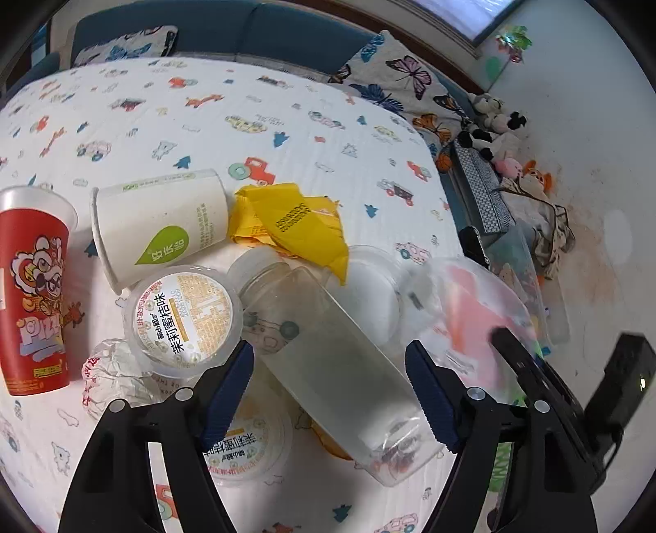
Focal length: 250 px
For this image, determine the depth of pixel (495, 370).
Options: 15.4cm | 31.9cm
15.4cm
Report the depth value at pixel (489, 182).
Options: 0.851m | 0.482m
0.851m
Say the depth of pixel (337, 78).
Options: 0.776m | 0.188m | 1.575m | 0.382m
0.776m
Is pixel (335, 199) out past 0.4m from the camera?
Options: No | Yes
No
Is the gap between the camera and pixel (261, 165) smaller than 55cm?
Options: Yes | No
Yes
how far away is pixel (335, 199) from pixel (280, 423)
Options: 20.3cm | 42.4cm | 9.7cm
20.3cm
